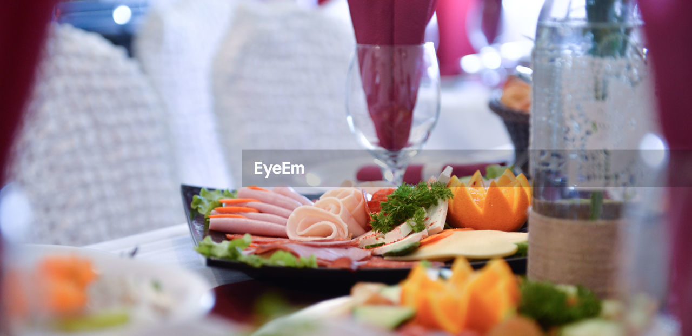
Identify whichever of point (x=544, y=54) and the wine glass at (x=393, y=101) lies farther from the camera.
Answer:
wine glass at (x=393, y=101)
